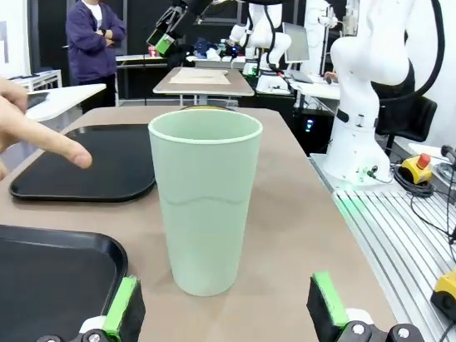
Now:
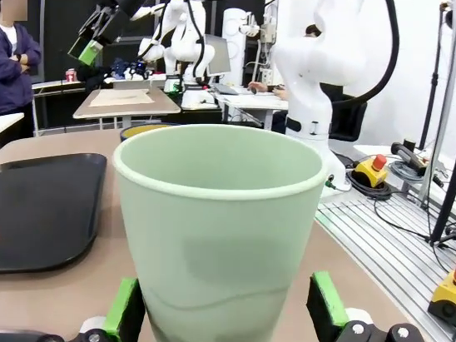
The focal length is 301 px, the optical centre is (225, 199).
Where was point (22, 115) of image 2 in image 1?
[103, 86]
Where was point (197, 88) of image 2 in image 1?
[272, 74]
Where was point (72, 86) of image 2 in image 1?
[155, 61]
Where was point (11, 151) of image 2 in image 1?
[93, 116]
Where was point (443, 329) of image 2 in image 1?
[440, 320]
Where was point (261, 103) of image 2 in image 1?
[332, 93]
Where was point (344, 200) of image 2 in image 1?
[384, 190]
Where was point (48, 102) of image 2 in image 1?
[130, 75]
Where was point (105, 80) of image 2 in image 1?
[187, 58]
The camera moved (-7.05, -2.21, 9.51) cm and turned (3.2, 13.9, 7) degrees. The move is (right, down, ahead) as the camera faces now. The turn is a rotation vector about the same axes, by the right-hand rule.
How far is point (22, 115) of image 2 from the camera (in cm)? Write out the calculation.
In image 1: (103, 86)
Lens distortion: too large to triangulate
Depth ≈ 106.9 cm
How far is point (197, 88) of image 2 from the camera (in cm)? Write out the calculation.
In image 1: (272, 74)
Lens distortion: too large to triangulate
Depth ≈ 170.7 cm
